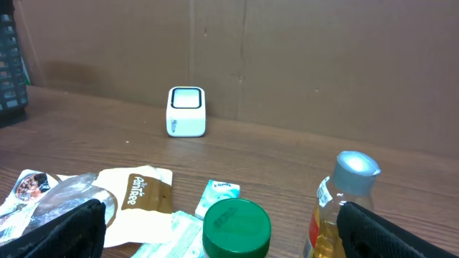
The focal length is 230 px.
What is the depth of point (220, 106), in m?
0.657
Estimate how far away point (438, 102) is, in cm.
49.0
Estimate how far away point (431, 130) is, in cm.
51.4
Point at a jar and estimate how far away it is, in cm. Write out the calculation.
Pixel: (237, 226)
Endpoints: (203, 228), (270, 228)
Size in the image = 270 - 203 = 67 px
True size ~ 6.2 cm
Depth = focal length * true size / size in the image = 230 * 6.2 / 67 = 21.3 cm
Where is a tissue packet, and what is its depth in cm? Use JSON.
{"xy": [220, 190], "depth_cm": 34.3}
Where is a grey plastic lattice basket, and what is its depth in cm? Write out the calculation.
Pixel: (13, 93)
Endpoints: (13, 21), (13, 110)
Size in the image = 110 - 21 = 89 px
True size ~ 20.2 cm
Depth = focal length * true size / size in the image = 230 * 20.2 / 89 = 52.2 cm
